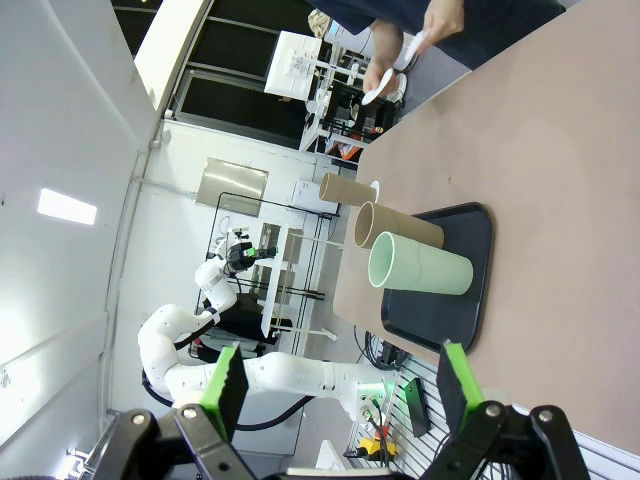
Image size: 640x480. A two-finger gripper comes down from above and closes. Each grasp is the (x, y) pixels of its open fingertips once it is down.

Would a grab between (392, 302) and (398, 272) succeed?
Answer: Yes

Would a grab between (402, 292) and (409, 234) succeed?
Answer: Yes

